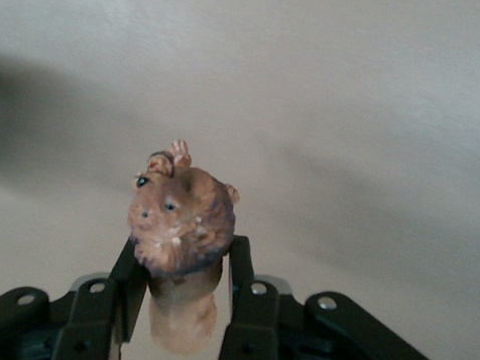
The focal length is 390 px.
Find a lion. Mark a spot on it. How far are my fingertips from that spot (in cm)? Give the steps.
Where the fingertips would meet: at (187, 274), depth ≈ 16.4 cm
Lion: at (181, 228), depth ≈ 11.4 cm
Forward = object depth - fingertip depth = 11.4 - 16.4 = -5.0 cm
Right of the fingertips ≈ 0.1 cm
Down from the fingertips ≈ -3.2 cm
Distance = sqrt(forward^2 + right^2 + down^2) = sqrt((-5.0)^2 + 0.1^2 + (-3.2)^2) = 5.9 cm
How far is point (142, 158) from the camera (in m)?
0.328
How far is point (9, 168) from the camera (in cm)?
35.1
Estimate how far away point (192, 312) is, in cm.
14.1
